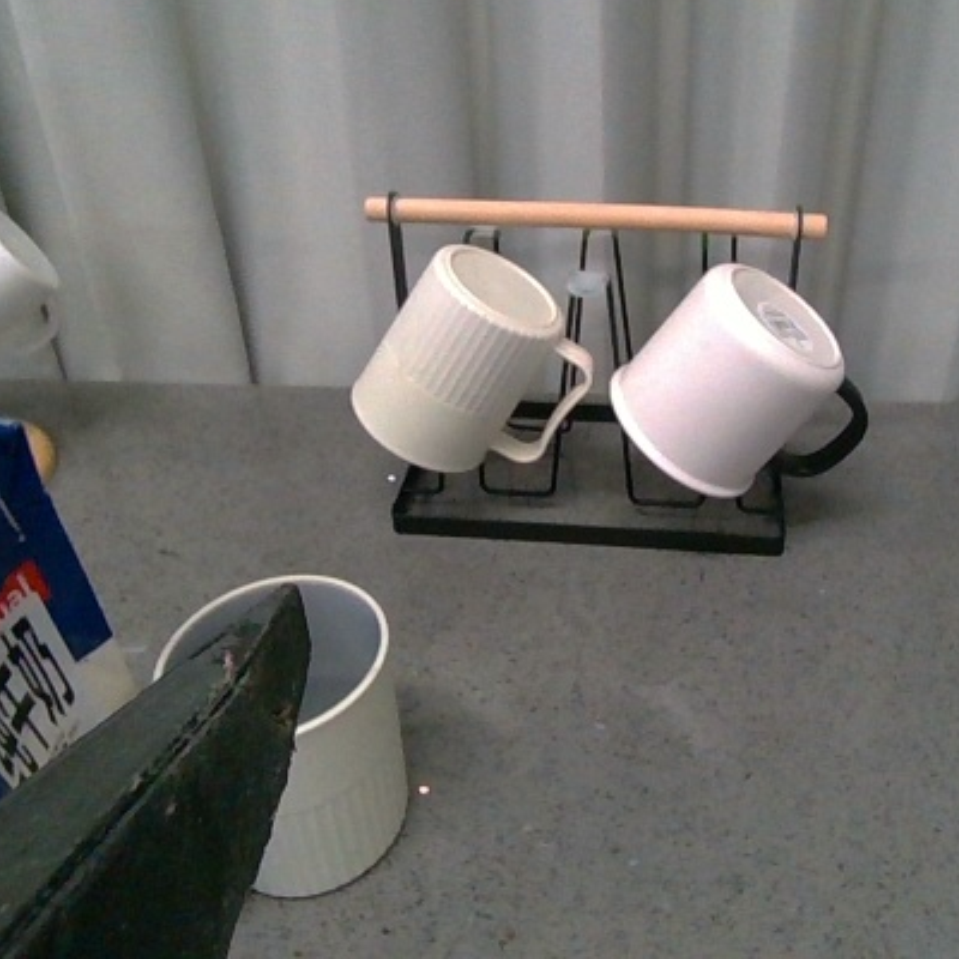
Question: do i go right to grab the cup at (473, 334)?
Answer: No.

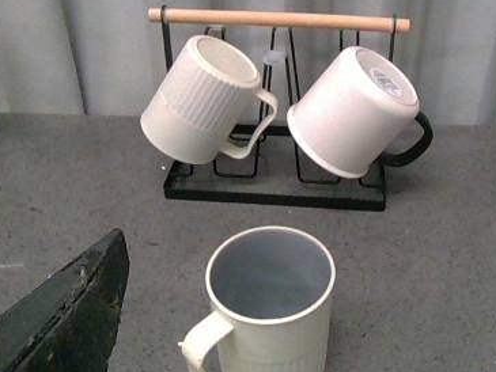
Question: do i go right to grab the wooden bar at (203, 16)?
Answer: No.

